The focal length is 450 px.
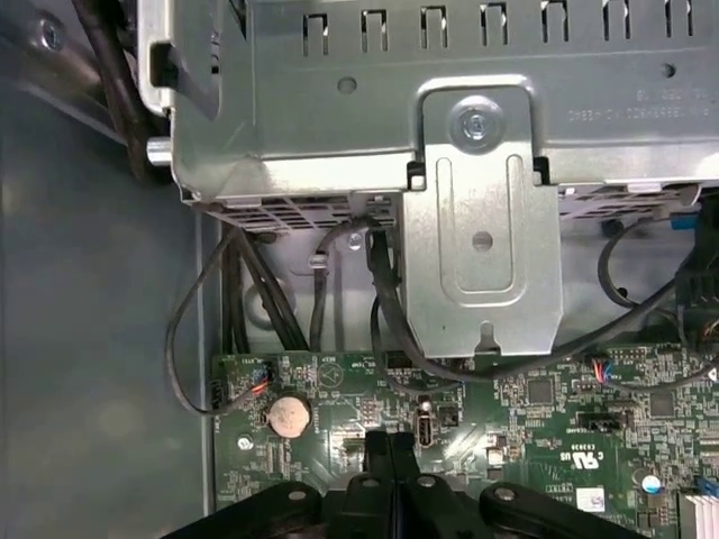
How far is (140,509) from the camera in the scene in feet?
0.523

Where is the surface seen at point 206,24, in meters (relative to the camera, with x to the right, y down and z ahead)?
(-0.034, -0.057, 0.100)

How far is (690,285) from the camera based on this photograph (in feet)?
0.539

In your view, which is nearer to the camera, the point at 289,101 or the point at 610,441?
the point at 289,101

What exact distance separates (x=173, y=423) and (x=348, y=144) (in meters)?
0.136

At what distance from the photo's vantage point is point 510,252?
13.8 cm

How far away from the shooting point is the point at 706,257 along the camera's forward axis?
0.159 meters

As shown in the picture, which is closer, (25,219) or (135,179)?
(25,219)

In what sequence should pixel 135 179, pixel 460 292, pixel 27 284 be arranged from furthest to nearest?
pixel 135 179 → pixel 460 292 → pixel 27 284

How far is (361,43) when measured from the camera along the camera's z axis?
0.142 metres

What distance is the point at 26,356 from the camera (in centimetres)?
10.6

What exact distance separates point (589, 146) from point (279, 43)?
104mm

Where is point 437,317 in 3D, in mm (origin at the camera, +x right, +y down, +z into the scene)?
(25, 13, 138)

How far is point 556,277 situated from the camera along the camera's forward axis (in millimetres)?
137

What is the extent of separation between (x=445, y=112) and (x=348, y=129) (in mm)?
31

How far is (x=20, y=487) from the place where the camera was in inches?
4.06

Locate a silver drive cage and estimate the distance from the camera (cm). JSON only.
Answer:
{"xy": [484, 203], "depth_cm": 13.9}

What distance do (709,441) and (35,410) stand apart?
0.894ft
